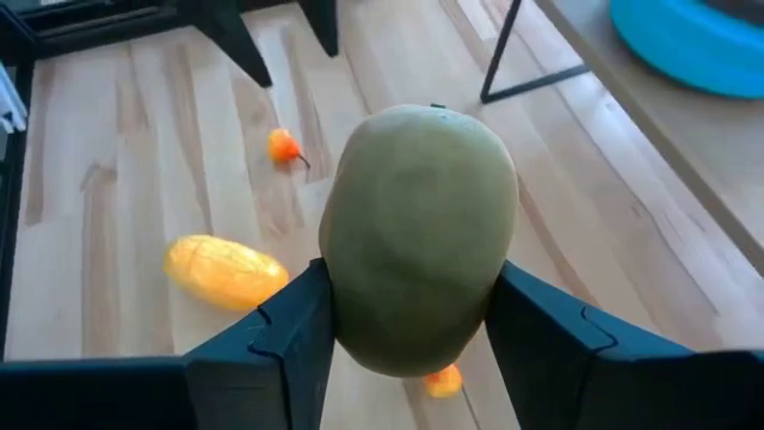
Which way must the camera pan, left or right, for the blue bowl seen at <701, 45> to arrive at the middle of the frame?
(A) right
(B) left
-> A
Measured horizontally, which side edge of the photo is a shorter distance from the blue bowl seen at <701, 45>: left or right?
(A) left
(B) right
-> B
